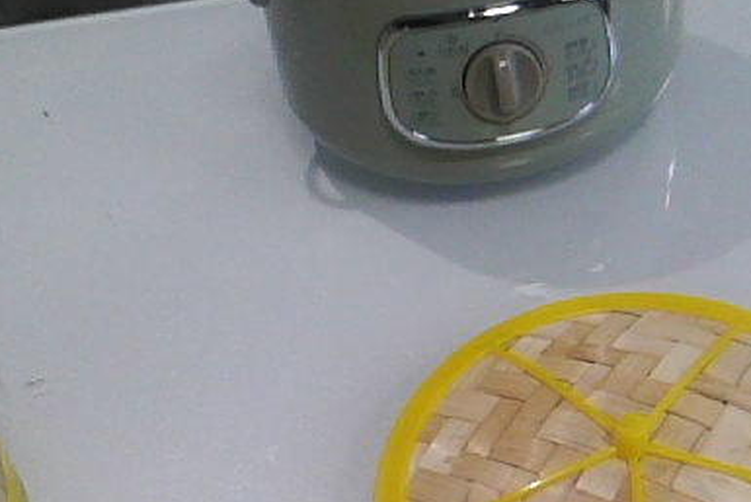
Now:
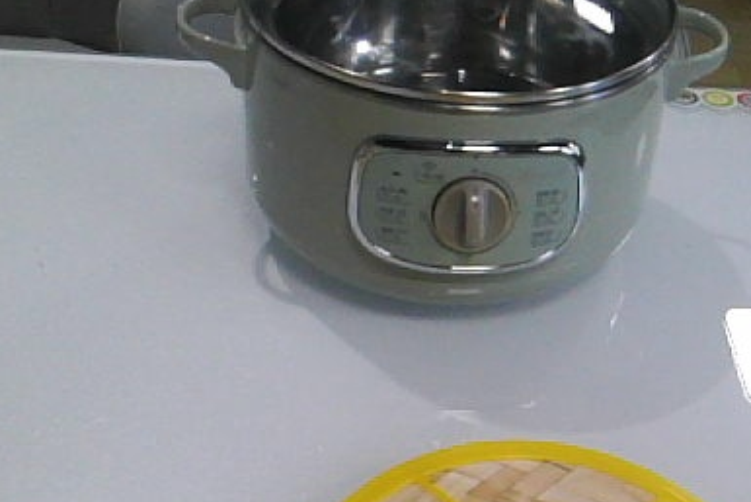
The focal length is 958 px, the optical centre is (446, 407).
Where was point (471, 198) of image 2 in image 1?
[499, 63]
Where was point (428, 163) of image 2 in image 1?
[450, 36]
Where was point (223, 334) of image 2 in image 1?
[287, 251]
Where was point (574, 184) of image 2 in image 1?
[602, 29]
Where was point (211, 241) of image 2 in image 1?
[261, 165]
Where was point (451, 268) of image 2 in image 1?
[495, 140]
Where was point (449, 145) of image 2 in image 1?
[470, 13]
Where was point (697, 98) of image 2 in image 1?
out of view
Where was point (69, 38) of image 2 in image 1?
[100, 9]
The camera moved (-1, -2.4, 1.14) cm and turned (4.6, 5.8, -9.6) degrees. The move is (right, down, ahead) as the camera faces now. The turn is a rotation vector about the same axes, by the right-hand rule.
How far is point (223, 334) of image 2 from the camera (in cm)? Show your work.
Same point in image 1: (287, 251)
Lens distortion: small
With the camera's turn undone = (287, 251) rotated by (-4.6, -5.8, 9.6) degrees = (210, 294)
Shift in y = 294 − 334 = -40 px
Pixels from centre = 294 − 407 = -113 px
Depth = (focal length × move down − pixels from centre × move ahead) / shift = (958 × (-2.4) − (-113) × 1.14) / (-40) = (-2299.2 − (-128.82)) / (-40) = -2170.38 / (-40) = 54.3 cm
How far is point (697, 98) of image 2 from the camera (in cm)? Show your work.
Same point in image 1: out of view, so can't triangulate
Depth by eye ≈ 75.8 cm
